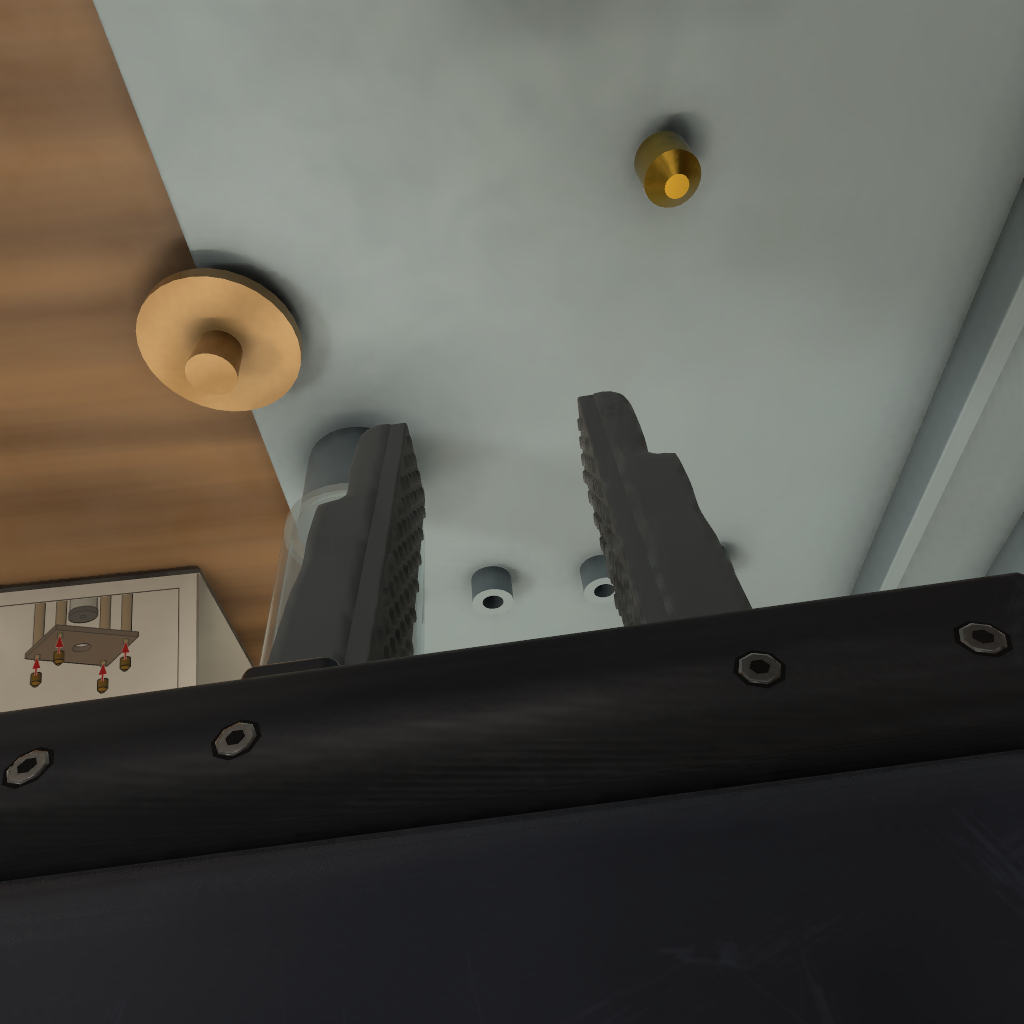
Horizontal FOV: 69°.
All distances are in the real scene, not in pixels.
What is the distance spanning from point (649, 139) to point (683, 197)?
0.024m

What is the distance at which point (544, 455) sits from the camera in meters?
0.352

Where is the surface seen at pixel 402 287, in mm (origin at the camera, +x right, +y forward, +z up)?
(-42, 286, 86)

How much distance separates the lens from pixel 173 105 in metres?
0.236

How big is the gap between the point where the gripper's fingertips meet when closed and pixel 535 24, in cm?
15.0

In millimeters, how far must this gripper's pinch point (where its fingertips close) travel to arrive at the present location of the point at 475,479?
196

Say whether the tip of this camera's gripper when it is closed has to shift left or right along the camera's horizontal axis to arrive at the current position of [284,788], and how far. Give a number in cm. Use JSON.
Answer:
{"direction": "left", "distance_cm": 1.7}

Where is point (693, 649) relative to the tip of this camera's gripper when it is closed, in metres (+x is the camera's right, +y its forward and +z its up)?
(0.021, -0.089, -0.027)

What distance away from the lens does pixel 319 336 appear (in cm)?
29.8

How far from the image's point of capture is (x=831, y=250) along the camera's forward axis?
0.950 feet

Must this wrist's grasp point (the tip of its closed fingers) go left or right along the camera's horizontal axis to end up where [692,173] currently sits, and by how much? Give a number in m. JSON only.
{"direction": "right", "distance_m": 0.062}

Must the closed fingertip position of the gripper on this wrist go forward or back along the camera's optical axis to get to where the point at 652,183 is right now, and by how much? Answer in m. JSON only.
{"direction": "forward", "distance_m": 0.083}

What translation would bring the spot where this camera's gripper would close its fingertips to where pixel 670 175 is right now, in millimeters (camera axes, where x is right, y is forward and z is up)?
(54, 78, 95)

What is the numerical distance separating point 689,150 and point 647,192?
0.059 ft

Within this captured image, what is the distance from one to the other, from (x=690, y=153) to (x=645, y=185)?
17 millimetres

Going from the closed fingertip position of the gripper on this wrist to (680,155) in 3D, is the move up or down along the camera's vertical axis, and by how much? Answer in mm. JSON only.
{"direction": "up", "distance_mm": 101}

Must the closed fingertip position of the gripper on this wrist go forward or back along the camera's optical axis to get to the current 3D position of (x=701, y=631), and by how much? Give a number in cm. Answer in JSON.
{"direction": "back", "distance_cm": 8.8}

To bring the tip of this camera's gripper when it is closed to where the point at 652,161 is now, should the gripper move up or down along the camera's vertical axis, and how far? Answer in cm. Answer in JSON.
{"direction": "up", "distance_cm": 10.0}

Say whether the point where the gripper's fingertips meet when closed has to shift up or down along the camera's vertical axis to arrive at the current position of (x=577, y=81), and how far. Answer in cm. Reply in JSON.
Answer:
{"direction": "up", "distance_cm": 12.4}

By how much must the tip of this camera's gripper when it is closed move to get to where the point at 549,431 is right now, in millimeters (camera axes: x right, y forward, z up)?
(20, 179, 23)
